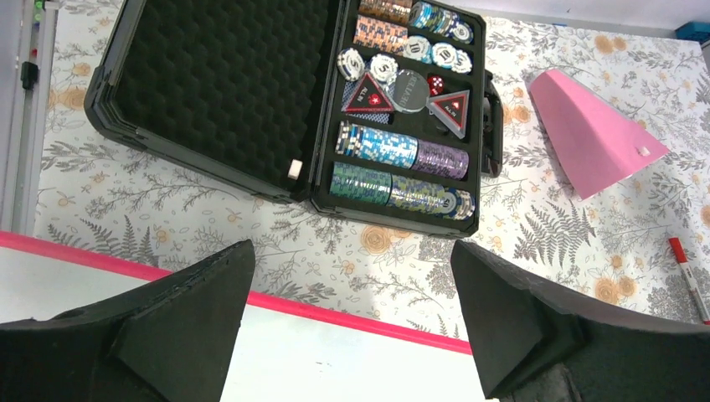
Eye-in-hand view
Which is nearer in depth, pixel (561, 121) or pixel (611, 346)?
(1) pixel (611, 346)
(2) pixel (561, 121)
(1) pixel (611, 346)
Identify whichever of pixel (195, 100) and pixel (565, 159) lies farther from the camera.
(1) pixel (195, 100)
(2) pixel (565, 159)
(2) pixel (565, 159)
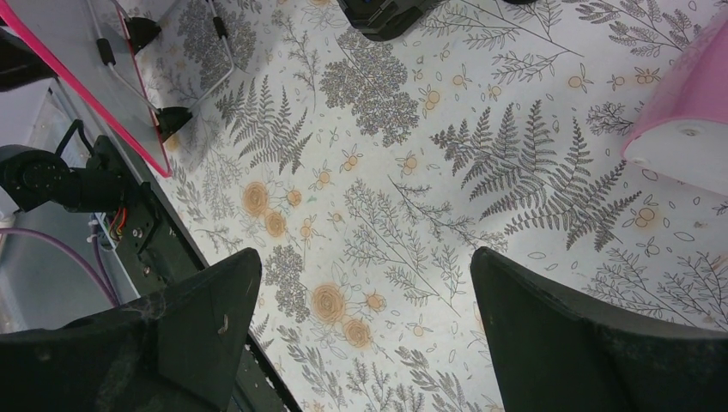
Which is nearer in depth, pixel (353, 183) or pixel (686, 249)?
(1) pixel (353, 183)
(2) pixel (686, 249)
(2) pixel (686, 249)
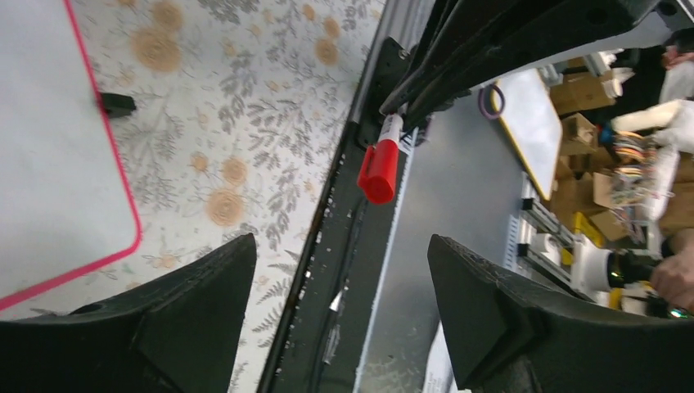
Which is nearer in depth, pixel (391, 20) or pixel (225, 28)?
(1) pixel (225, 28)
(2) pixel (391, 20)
(1) pixel (225, 28)
